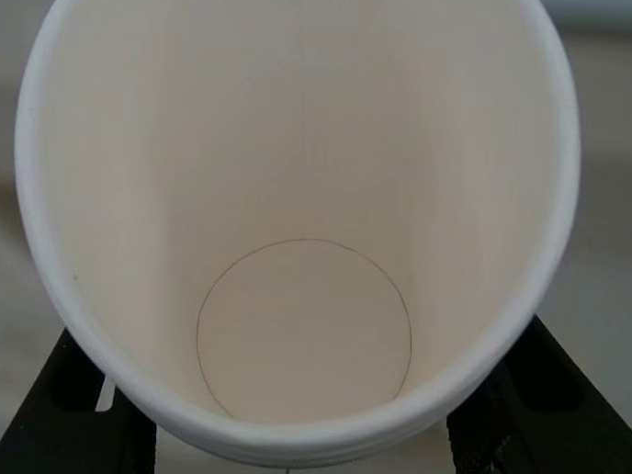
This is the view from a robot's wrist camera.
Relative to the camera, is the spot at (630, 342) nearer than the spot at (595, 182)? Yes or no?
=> no
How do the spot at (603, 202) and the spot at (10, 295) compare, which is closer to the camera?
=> spot at (603, 202)
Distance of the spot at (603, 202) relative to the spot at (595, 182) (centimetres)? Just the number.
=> 2
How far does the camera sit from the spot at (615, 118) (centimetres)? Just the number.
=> 43
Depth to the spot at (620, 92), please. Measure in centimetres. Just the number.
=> 45
